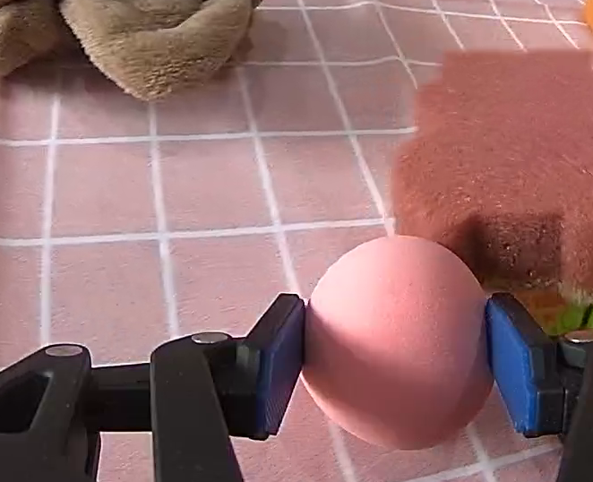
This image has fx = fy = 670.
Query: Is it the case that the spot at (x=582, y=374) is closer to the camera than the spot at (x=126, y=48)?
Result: yes
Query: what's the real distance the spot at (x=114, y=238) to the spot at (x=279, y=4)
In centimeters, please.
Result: 16.4 cm
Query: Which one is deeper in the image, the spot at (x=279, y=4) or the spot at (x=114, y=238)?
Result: the spot at (x=279, y=4)
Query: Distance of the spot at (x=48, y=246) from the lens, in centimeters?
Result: 20.4 cm
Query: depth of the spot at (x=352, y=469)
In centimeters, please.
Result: 17.2 cm
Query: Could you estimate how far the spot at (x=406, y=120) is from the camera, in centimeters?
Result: 26.9 cm
